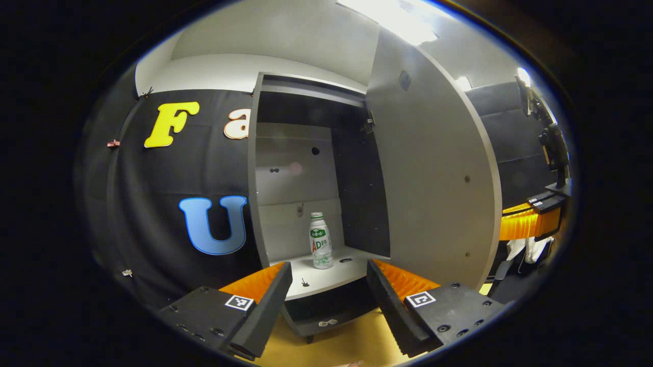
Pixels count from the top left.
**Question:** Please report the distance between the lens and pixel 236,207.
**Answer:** 66.0 centimeters

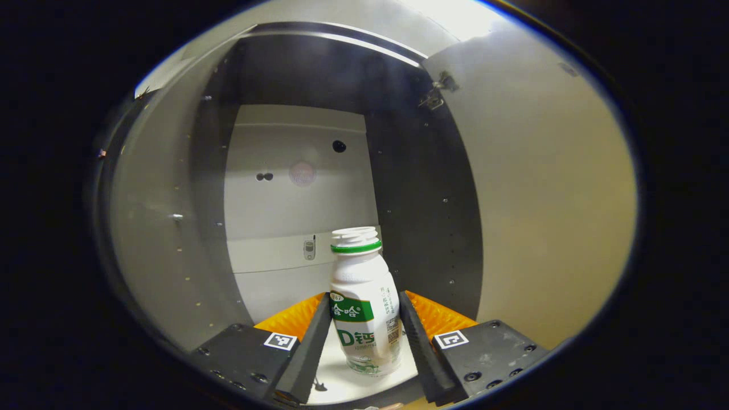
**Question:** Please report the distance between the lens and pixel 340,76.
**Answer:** 27.9 centimeters

